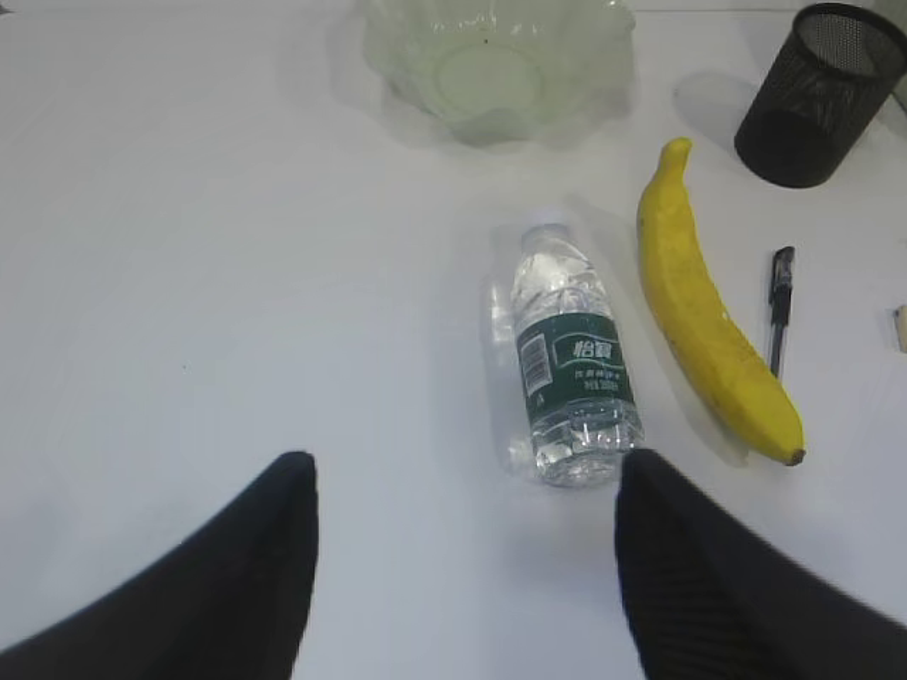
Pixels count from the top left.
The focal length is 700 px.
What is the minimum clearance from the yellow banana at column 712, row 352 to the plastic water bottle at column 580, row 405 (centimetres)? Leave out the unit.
5
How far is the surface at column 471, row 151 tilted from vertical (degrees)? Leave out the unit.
90
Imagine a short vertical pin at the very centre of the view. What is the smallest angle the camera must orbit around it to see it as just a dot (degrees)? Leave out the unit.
31
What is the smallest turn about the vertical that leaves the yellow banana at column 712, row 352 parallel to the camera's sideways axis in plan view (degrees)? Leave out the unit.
75
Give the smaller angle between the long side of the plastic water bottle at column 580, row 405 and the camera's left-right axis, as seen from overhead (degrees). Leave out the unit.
84
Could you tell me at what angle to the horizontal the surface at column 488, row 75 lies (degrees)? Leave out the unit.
2
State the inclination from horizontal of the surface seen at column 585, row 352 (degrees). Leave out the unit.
0
